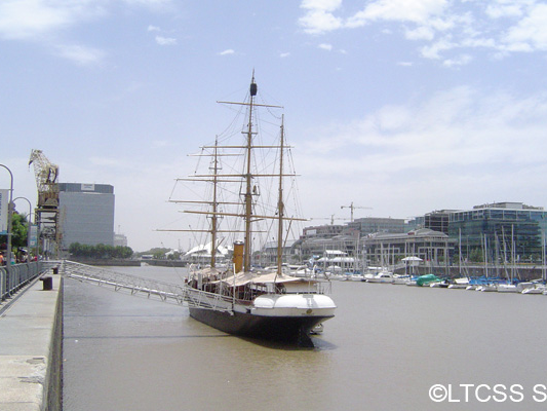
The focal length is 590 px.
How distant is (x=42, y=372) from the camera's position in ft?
35.7

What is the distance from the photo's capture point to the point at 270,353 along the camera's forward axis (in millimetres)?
29171

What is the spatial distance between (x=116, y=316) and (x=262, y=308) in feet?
59.1

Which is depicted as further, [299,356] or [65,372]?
[299,356]

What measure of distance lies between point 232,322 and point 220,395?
13.7 metres

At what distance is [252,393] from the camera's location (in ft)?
69.1

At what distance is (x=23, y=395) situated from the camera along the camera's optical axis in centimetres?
913

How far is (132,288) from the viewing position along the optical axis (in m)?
39.3

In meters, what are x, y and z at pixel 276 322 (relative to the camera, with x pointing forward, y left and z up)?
(30.55, -0.16, -6.00)

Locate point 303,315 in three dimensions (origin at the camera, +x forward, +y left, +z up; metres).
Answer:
(30.22, -1.51, -5.62)

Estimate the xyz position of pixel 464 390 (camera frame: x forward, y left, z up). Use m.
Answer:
(22.66, -7.26, -7.05)

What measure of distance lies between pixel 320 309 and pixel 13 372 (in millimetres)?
20966

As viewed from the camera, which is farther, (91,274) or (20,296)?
(91,274)

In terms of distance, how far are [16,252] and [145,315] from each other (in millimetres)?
38146

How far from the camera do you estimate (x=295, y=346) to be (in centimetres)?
3103

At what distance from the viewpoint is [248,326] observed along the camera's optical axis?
1279 inches

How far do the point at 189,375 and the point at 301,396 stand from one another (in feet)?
16.7

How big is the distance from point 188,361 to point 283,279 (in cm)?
724

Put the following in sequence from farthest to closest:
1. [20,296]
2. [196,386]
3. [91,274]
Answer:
[91,274], [20,296], [196,386]

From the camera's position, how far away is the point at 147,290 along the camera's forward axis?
3886 cm

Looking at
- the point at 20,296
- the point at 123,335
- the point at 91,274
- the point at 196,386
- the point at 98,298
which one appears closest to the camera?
the point at 196,386

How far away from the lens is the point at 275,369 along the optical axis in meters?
25.4

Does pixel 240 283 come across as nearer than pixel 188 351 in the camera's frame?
No
